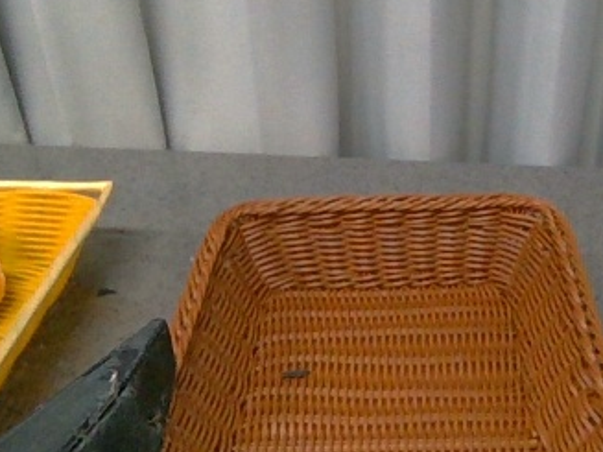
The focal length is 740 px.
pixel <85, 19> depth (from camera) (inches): 25.9
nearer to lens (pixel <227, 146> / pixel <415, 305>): pixel <415, 305>
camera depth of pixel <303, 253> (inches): 20.8
